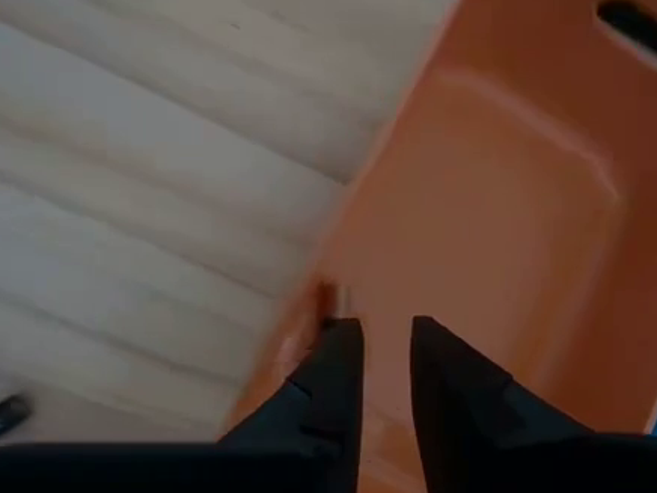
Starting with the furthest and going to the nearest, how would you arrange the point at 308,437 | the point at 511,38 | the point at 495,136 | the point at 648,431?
1. the point at 495,136
2. the point at 511,38
3. the point at 648,431
4. the point at 308,437

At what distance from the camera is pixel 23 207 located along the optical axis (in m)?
0.180

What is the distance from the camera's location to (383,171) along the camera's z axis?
0.681 feet

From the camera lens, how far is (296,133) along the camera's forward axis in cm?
20.4

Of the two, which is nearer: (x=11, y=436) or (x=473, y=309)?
(x=11, y=436)

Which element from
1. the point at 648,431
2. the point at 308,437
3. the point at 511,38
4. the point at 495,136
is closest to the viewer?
the point at 308,437

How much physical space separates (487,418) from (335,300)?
0.139 meters

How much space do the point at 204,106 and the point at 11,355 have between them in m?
0.118

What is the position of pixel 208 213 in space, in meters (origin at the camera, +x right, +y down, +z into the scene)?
(-0.047, -0.013, 0.194)

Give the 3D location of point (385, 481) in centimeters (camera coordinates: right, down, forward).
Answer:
(2.3, 9.7, 20.1)

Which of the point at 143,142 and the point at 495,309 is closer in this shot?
the point at 143,142

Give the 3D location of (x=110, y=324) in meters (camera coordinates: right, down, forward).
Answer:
(-0.082, 0.030, 0.184)

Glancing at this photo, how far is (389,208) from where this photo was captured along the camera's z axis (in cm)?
20.7

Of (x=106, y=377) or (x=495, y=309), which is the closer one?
(x=106, y=377)

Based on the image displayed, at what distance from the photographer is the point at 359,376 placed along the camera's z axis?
0.254ft

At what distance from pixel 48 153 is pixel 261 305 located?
9.9cm

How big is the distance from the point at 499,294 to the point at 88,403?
6.78 inches

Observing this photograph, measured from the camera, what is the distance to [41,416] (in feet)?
0.579

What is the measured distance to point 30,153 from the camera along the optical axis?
7.18 inches

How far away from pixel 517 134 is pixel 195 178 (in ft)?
0.469

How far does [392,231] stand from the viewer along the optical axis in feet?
0.680

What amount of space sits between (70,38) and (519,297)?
213 mm

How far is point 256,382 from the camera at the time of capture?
0.188 metres
